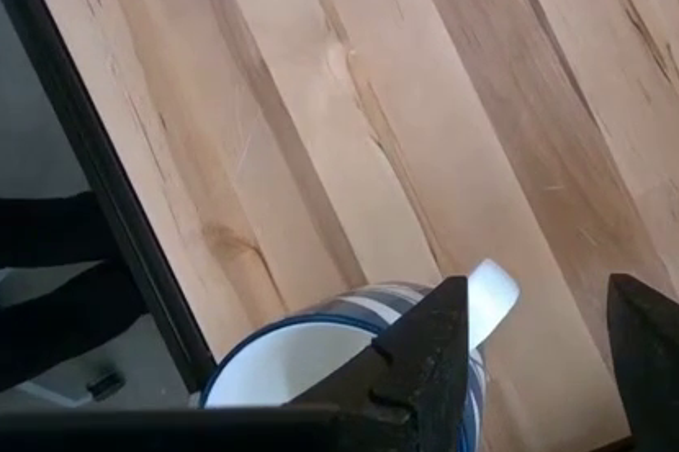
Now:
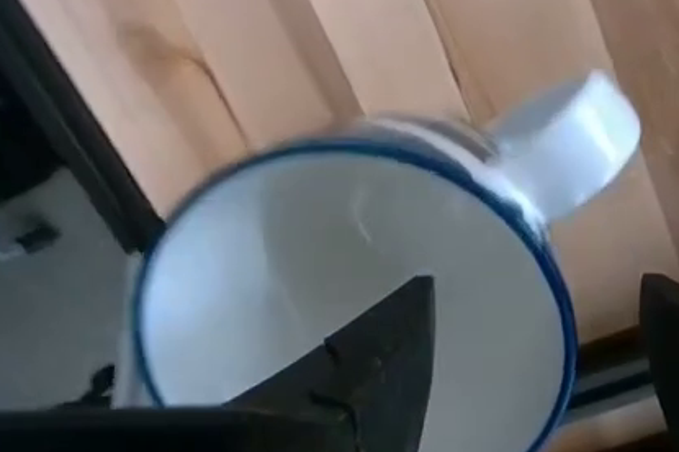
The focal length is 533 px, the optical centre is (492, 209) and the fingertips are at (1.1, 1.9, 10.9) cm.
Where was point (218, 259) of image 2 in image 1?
[251, 388]
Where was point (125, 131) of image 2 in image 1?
[199, 298]
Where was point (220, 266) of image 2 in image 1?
[252, 393]
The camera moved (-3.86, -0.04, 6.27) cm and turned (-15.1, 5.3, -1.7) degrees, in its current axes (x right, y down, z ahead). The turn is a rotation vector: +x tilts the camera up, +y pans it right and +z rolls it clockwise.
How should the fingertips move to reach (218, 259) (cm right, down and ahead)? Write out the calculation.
In image 1: (251, 388)
Lens distortion: small, but the point shifts too little to triangulate reliably
Estimated depth: about 10.7 cm
Right of the camera = (x - centre x) * depth / focal length = (218 - 492) * 10.7 / 533 = -5.5 cm
Down from the camera = (y - centre y) * depth / focal length = (259 - 209) * 10.7 / 533 = 1.0 cm
Offset = (right, down, depth) - fingertips = (-5.5, 1.0, 10.7) - (1.1, 1.9, 10.9) = (-6.6, -0.9, -0.2) cm
Between the fingers? no
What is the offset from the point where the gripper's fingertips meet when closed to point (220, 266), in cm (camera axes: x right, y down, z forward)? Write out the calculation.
In image 1: (252, 393)
Lens distortion: small
With the camera's turn undone = (252, 393) rotated by (15.1, -5.3, 1.7) degrees = (201, 243)
Disparity in y = 243 - 266 = -23 px
Pixels from centre = 243 - 209 = 34 px
Depth = (focal length * move down - pixels from centre * move ahead) / disparity = (533 * (-0.04) - 34 * 6.27) / (-23) = (-21.32 - 213.18) / (-23) = -234.5 / (-23) = 10.2 cm
Right of the camera = (x - centre x) * depth / focal length = (220 - 492) * 10.2 / 533 = -5.2 cm
Down from the camera = (y - centre y) * depth / focal length = (266 - 209) * 10.2 / 533 = 1.1 cm
Offset = (right, down, depth) - fingertips = (-5.2, 1.1, 10.2) - (1.1, 1.9, 10.9) = (-6.3, -0.8, -0.7) cm
Between the fingers? no
